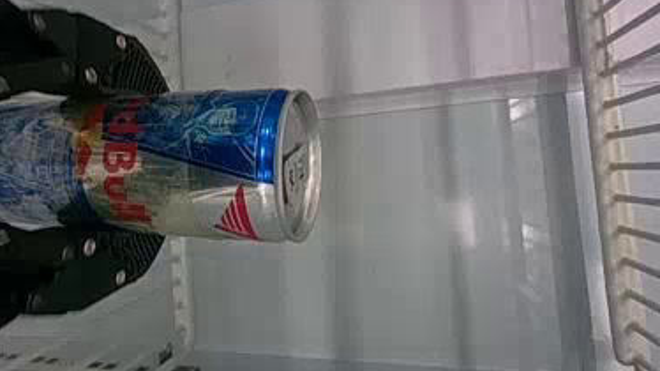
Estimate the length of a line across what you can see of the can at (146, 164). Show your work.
Real size: about 4.9 cm
Opposite edges: (146, 96), (146, 232)
Apparent size = 232 - 96 = 136 px
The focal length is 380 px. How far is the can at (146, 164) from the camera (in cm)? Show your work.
Depth = focal length * real size / apparent size = 380 * 4.9 / 136 = 13.7 cm
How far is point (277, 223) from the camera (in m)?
0.12
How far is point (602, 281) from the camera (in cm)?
22.6
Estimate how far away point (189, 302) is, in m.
0.29
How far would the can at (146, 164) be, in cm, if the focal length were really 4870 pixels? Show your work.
Depth = focal length * real size / apparent size = 4870 * 4.9 / 136 = 175.5 cm
